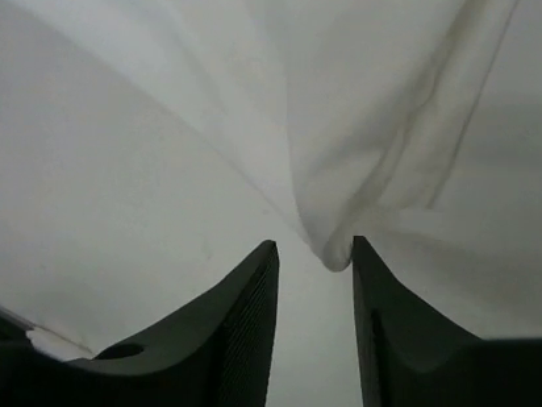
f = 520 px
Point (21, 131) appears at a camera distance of 0.351 meters.
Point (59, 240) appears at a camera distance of 0.354 meters.
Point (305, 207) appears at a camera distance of 0.158 meters.
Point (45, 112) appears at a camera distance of 0.322 meters.
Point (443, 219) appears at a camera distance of 0.159 meters.
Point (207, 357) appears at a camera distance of 0.075 meters.
